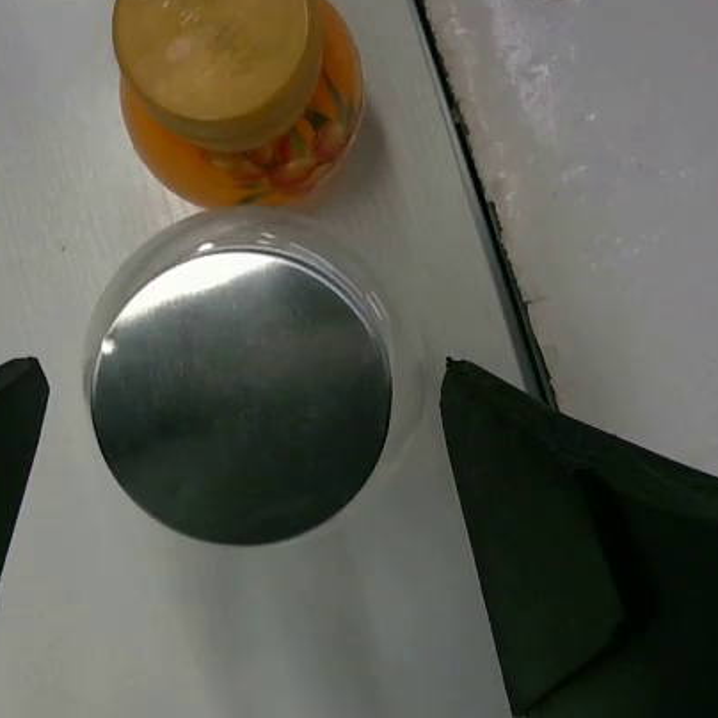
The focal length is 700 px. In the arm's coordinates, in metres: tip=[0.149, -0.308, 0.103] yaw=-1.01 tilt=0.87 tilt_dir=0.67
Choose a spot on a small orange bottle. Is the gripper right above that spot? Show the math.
Small orange bottle: at (224, 59)
Where the gripper would land: (236, 378)
Offset right in the image ~ 0.002 m
Offset up in the image ~ 0.062 m
Image right, in the arm's axes = (cos(yaw), sin(yaw)) = (cos(-1.01), sin(-1.01)) = (0.532, -0.847)
Image up, in the arm's axes = (-sin(yaw), cos(yaw)) = (0.847, 0.532)
Move = offset right * image right + offset up * image up = 0.002 * (0.532, -0.847) + 0.062 * (0.847, 0.532) = (0.054, 0.031) m
Goal = tip + move = (0.149, -0.308) + (0.054, 0.031) = (0.203, -0.277) m
Length of the move = sqrt(0.054**2 + 0.031**2) = 0.062 m
Lined up (within 0.02 m)? 0.062 >= 0.02, so no
